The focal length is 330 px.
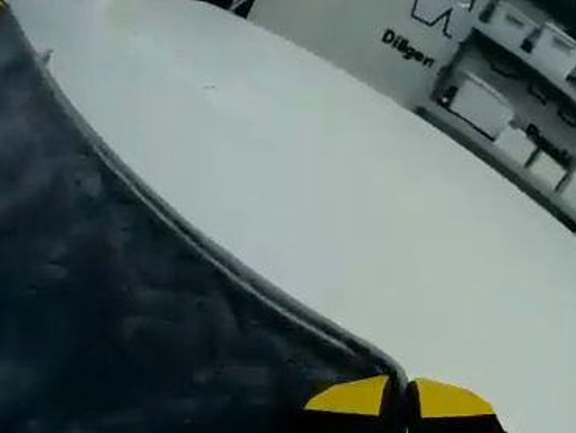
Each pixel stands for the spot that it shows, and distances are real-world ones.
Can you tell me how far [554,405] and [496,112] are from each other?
203.0 centimetres

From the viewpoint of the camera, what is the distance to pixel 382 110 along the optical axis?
23.75 inches

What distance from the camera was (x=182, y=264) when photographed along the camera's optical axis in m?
0.141

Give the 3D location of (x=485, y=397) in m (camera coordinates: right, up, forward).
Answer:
(0.102, -0.102, 0.139)

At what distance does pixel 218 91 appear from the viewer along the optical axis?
33.4 centimetres

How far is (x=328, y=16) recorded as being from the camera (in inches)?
90.97

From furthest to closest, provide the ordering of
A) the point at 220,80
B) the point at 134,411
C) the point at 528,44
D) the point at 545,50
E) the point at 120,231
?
the point at 528,44, the point at 545,50, the point at 220,80, the point at 120,231, the point at 134,411

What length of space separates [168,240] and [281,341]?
6.8cm

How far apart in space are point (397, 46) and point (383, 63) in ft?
0.578

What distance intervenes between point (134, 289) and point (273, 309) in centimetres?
6.0

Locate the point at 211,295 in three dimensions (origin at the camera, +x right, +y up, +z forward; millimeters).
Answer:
(-33, -32, 133)

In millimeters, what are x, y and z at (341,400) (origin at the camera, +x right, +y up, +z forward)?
(13, -55, 88)

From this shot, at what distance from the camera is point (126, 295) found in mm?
116

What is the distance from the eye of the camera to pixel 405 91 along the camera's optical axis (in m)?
2.270

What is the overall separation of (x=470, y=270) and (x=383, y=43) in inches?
97.08

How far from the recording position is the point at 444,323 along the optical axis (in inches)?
7.10

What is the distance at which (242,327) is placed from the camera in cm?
12.6

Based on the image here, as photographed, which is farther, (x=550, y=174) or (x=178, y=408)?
(x=550, y=174)

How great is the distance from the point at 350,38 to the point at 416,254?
8.359 ft

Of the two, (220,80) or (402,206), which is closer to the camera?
(402,206)

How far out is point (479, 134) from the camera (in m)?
1.662

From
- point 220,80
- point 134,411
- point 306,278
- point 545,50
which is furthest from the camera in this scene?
point 545,50
